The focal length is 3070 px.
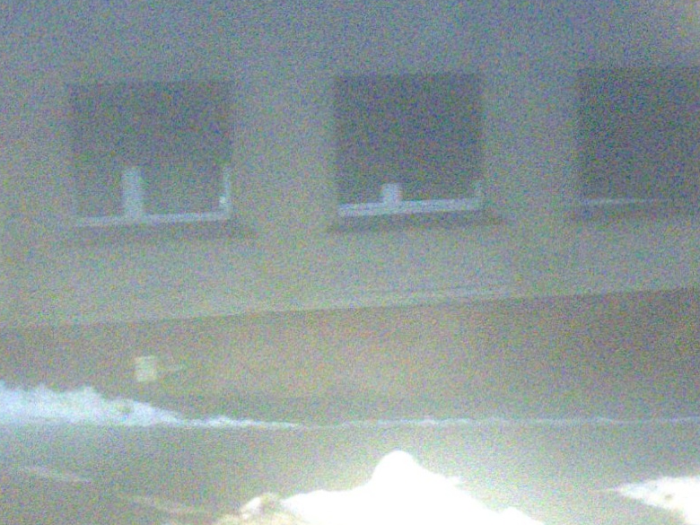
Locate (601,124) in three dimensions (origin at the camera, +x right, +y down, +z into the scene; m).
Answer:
(2.68, -1.46, 32.80)

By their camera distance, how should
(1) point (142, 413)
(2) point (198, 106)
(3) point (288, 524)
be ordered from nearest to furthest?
1. (3) point (288, 524)
2. (1) point (142, 413)
3. (2) point (198, 106)

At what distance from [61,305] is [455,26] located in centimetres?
517

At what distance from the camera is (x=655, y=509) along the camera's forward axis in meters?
16.0

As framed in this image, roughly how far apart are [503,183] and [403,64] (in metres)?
1.79

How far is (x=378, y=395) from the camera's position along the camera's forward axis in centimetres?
3158

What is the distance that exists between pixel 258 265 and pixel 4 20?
3.59 metres

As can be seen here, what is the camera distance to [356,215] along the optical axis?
31.5 meters

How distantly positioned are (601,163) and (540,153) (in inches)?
27.0

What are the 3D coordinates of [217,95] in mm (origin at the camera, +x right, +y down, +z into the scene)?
(-1329, -1665, 30933)

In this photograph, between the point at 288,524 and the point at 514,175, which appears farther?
the point at 514,175

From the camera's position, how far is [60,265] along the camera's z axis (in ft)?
99.1

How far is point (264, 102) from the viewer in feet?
102

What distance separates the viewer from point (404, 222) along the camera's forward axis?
31.7 meters

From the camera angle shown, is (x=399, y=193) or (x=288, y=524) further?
(x=399, y=193)

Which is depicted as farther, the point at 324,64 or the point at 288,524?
the point at 324,64

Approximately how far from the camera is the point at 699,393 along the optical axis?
109 feet

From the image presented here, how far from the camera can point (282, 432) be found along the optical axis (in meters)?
28.5

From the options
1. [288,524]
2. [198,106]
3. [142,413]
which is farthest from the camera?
[198,106]

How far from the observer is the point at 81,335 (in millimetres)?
30261

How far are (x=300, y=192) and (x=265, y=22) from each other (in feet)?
5.70

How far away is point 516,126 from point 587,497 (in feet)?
50.8

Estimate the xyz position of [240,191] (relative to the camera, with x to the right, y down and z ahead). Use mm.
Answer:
(-1115, -716, 31381)
